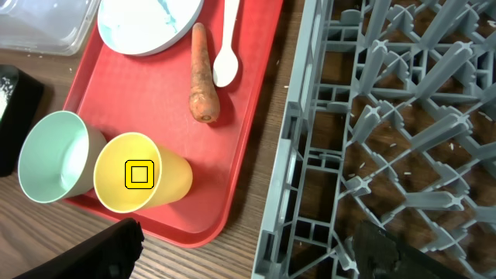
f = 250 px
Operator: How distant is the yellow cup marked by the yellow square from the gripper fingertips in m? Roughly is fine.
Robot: 0.23 meters from the fingertips.
